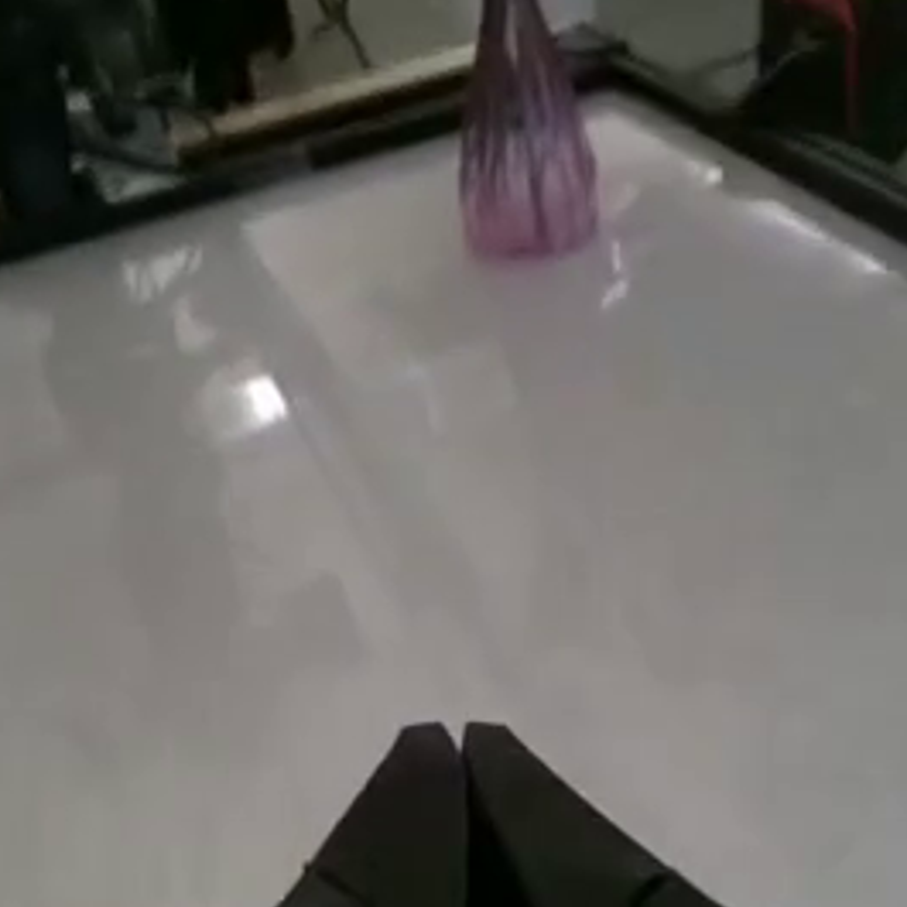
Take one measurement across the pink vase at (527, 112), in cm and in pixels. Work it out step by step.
Physical size ~ 5.2 cm
Endpoints: (467, 112), (576, 112)
Size in the image = 576 - 467 = 109 px
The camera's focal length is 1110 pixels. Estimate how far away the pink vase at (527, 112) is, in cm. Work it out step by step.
Depth = focal length * physical size / size in the image = 1110 * 5.2 / 109 = 53.0 cm
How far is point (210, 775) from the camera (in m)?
0.331
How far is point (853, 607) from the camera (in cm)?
33.3
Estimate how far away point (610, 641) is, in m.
0.342
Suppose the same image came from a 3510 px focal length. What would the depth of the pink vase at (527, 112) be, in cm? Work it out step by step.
Depth = focal length * physical size / size in the image = 3510 * 5.2 / 109 = 167.4 cm
